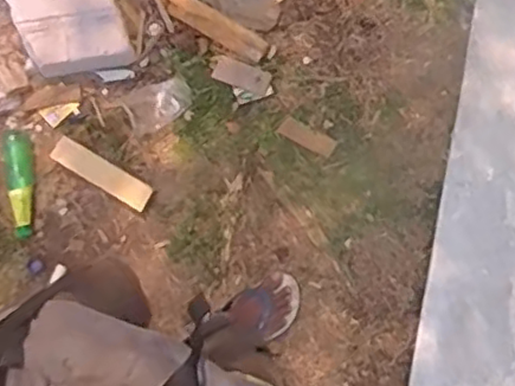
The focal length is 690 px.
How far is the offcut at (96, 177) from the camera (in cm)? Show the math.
Edge pixels: (54, 146), (149, 202)
True size ≈ 23.7 cm
Size in the image = √((149 − 54)² + (202 − 146)²) = 110 px
Depth = focal length × true size ÷ size in the image = 690 × 23.7 ÷ 110 = 148.7 cm
